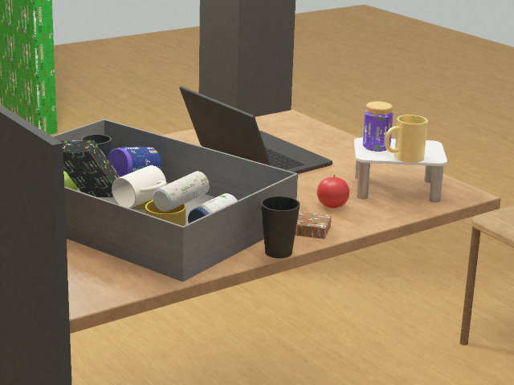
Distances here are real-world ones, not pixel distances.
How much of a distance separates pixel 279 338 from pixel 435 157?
1.28 metres

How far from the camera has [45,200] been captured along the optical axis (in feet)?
6.55

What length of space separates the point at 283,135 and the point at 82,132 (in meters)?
0.62

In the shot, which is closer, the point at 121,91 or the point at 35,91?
the point at 35,91

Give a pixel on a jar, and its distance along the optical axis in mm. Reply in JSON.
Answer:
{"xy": [133, 159], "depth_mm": 2608}

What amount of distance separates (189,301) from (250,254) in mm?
1650

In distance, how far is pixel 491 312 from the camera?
13.046 ft

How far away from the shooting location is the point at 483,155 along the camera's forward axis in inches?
218.78

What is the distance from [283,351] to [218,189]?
45.96 inches

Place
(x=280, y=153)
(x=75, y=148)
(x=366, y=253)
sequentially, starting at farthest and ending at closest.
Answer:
(x=366, y=253) > (x=280, y=153) > (x=75, y=148)

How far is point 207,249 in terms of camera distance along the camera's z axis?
2.28 m

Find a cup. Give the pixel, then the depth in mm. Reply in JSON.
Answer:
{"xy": [279, 224], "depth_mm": 2320}

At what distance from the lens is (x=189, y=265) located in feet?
7.37

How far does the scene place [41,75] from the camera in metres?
5.53

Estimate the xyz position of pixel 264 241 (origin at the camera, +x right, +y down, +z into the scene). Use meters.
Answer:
(0.016, 0.105, 2.367)

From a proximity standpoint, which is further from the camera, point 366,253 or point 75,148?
point 366,253

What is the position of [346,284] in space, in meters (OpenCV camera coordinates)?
(0.335, 0.344, 4.154)

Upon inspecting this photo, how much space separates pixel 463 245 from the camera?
4.52m

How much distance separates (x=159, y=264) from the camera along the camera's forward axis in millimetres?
2267
